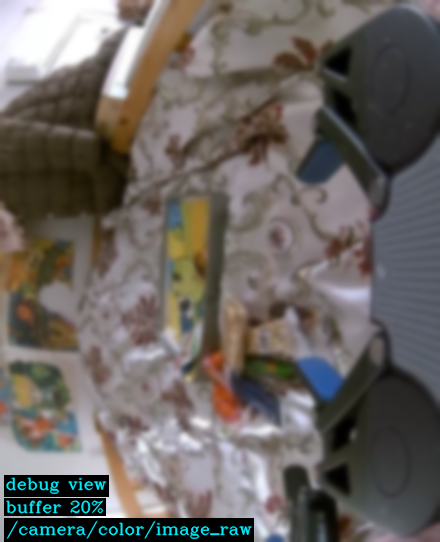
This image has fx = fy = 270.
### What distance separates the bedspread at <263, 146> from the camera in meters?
0.357

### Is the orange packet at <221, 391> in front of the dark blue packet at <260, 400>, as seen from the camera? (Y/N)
N

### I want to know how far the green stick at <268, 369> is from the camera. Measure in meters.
0.347

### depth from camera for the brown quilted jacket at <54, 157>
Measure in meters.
0.689

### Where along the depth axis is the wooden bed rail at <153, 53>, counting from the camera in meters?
0.412

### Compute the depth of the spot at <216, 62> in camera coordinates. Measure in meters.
0.316

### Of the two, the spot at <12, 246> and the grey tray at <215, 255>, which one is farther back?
spot at <12, 246>

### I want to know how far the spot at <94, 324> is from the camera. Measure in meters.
0.862

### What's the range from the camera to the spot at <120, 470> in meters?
0.721

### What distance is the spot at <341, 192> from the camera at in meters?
0.254

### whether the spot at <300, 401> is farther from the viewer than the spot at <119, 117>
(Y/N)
N

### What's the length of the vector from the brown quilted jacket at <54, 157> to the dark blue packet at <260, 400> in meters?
0.864

